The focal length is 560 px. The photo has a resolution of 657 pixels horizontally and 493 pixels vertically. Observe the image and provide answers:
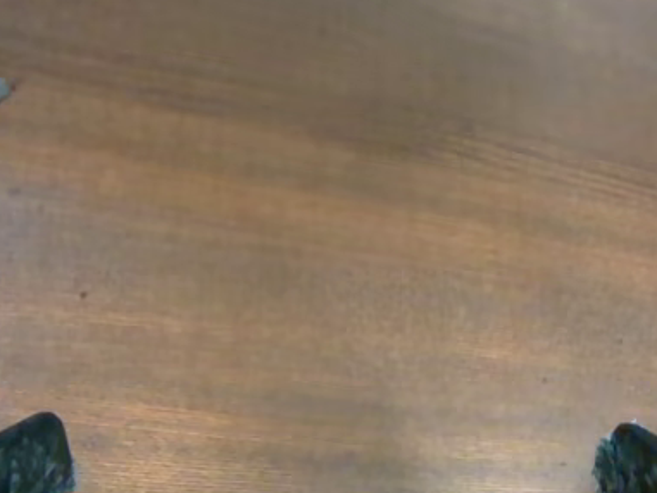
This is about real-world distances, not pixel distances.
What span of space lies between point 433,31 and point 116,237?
13.74 inches

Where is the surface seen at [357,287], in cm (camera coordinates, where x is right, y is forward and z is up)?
(2.3, 42.8, -3.1)

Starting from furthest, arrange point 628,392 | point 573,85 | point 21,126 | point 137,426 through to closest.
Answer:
point 573,85, point 628,392, point 21,126, point 137,426

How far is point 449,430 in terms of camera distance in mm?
410

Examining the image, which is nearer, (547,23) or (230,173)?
(230,173)

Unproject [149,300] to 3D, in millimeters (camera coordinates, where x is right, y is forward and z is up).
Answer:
(-122, 386, -37)

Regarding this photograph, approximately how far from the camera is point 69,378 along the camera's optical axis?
1.173ft

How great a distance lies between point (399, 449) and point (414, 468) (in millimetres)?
17

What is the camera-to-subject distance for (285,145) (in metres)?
0.452

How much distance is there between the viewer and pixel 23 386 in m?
0.349

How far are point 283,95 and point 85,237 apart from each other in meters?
0.193

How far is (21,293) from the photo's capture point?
1.203 ft

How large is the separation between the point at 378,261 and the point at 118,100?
9.17 inches

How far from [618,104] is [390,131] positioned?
0.876 ft

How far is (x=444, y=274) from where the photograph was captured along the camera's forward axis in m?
0.451

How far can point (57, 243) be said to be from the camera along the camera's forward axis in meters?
0.383

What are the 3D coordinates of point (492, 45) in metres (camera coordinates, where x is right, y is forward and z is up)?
(0.163, 0.550, 0.200)

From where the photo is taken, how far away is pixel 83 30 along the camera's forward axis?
0.440 meters

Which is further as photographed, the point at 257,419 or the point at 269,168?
the point at 269,168

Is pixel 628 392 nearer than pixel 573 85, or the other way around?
pixel 628 392

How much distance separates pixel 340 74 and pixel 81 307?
28.2cm

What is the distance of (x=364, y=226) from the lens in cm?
44.7

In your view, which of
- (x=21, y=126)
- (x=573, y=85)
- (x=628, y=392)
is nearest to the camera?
(x=21, y=126)
